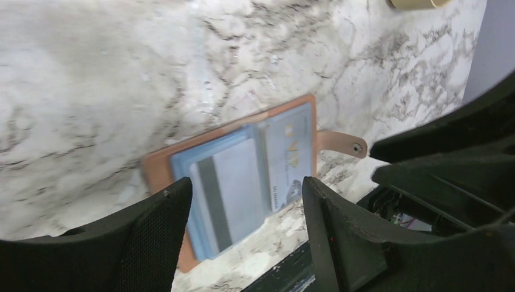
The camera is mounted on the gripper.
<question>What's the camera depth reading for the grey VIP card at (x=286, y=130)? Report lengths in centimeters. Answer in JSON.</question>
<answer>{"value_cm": 22.1}</answer>
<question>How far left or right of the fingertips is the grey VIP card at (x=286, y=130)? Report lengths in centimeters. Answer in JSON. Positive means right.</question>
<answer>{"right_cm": 3.0}</answer>
